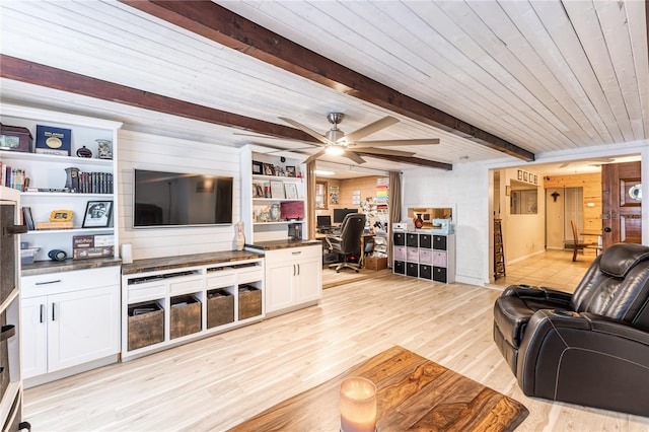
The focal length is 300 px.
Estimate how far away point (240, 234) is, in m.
3.92
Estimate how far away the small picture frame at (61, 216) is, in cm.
269.5
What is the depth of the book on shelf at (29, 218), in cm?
253.9
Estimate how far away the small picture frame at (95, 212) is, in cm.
289.3
